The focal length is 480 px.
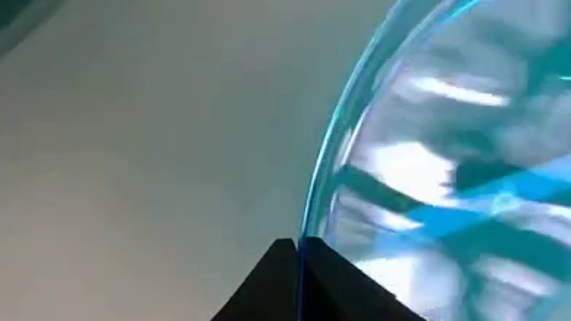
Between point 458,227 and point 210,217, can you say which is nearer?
point 210,217

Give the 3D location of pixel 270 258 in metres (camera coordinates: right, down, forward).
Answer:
(-0.003, 0.019, 0.092)

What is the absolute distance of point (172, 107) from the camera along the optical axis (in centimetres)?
11.6

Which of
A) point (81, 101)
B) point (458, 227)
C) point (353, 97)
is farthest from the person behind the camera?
point (458, 227)

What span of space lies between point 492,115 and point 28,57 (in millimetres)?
128

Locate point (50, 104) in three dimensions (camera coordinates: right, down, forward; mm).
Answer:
(-55, -13, 107)

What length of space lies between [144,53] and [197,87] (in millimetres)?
15

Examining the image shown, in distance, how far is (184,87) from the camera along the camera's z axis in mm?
115

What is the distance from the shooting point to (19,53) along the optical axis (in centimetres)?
10.1

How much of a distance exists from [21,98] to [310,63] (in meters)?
0.07

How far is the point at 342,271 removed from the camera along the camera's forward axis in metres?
0.09

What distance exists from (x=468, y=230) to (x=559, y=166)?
0.129 feet

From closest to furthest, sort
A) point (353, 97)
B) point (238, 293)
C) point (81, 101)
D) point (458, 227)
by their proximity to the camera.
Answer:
point (238, 293), point (81, 101), point (353, 97), point (458, 227)

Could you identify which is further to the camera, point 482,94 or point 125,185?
point 482,94

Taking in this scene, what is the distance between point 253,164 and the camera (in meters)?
0.13

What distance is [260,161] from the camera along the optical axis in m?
0.13

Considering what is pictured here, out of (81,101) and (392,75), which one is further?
(392,75)

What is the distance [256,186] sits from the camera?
0.423 feet

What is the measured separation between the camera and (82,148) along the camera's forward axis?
0.366 feet

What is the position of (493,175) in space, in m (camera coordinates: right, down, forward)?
(0.064, 0.005, 0.153)

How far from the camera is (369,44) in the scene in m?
0.13

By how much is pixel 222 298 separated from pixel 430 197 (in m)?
0.07
